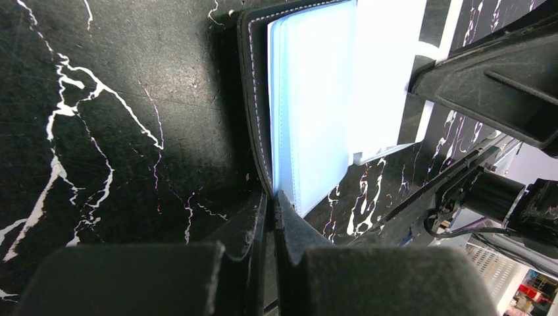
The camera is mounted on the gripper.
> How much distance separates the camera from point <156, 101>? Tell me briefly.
The depth is 9.9cm.
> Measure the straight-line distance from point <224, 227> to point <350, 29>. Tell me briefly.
Somewhere around 10.2cm.
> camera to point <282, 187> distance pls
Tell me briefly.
Approximately 13.7cm.
